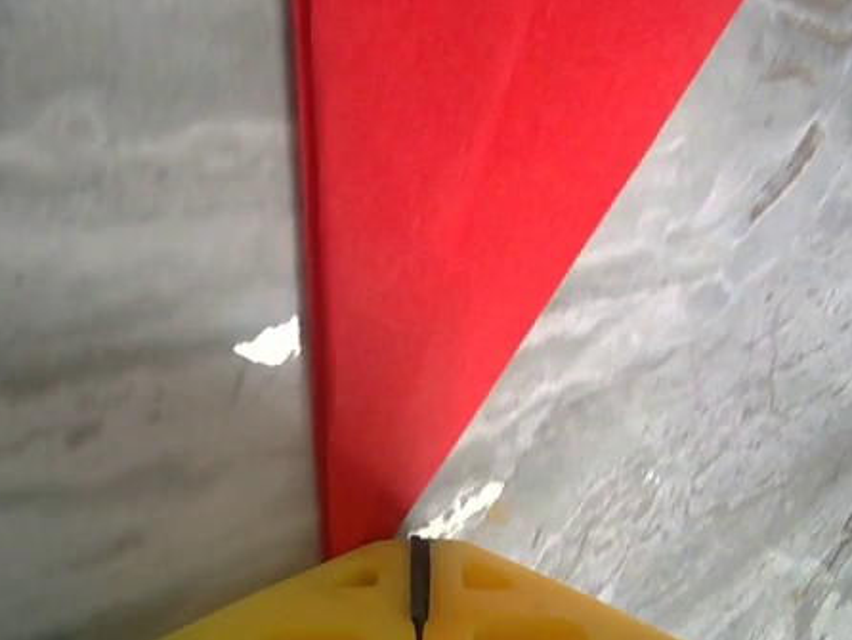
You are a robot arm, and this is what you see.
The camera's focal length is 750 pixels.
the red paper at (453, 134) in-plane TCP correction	Right by 0 in; up by 2 in
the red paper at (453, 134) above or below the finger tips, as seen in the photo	Above
